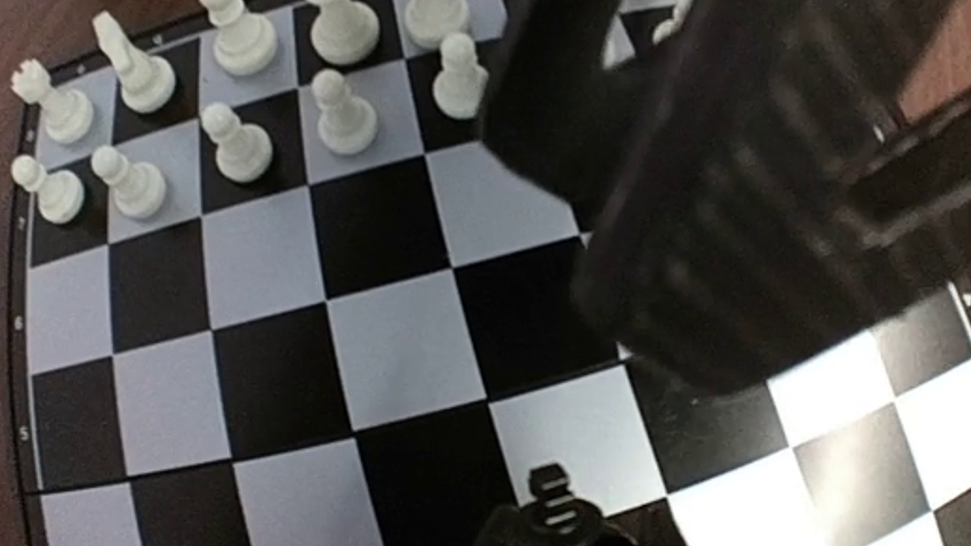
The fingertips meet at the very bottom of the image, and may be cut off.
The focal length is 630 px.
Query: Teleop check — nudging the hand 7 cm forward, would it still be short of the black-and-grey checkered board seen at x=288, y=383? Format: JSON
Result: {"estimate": false}
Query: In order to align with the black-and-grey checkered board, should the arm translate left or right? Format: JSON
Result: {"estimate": "left"}
